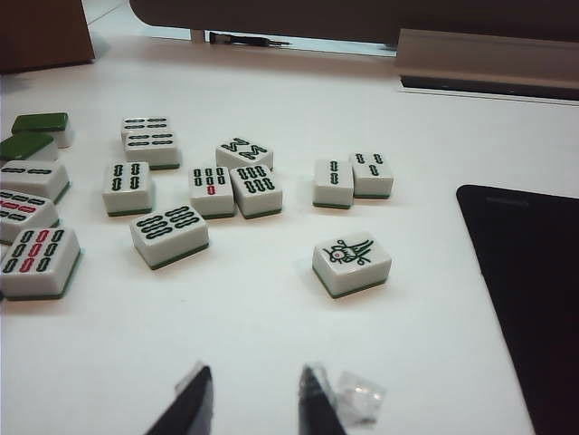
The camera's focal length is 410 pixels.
Are my finger tips less than 3 inches off from the bird-marked tile at column 353, row 262? Return a boolean.

false

